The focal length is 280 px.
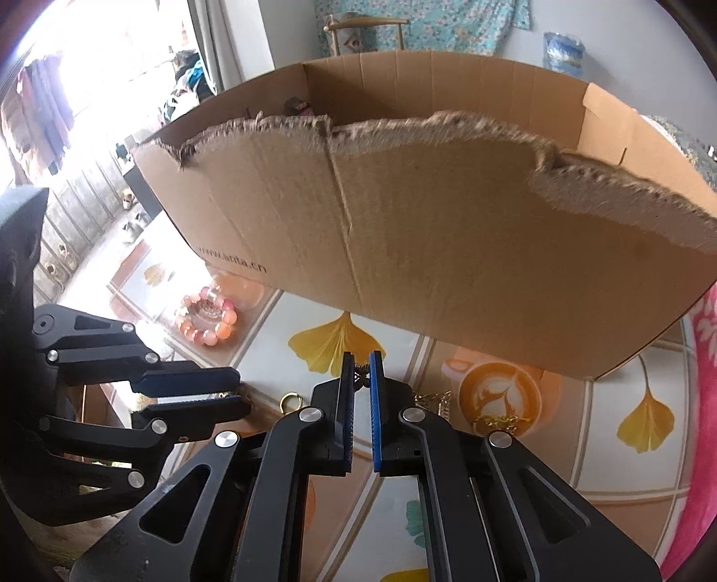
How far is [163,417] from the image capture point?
0.087 metres

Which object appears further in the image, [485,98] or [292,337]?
[485,98]

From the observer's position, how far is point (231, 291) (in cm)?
18.0

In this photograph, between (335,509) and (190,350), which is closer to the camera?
(335,509)

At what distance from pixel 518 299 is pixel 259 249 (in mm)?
126

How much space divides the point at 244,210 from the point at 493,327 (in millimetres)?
123

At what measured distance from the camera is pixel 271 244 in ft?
0.426

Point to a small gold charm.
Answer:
(360,375)

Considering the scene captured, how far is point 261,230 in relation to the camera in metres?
0.122

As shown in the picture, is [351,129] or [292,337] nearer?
[351,129]

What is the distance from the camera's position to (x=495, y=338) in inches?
4.57

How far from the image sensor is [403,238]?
0.090m

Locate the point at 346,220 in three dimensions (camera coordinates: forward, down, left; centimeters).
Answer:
(9.3, -2.6, 0.7)

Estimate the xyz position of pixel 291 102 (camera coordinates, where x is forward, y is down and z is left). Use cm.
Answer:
(23.0, -20.1, 7.9)

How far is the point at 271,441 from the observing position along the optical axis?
0.066 m

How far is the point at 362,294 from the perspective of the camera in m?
0.133

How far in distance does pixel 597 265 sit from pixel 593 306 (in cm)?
2.1

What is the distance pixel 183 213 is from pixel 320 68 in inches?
8.74
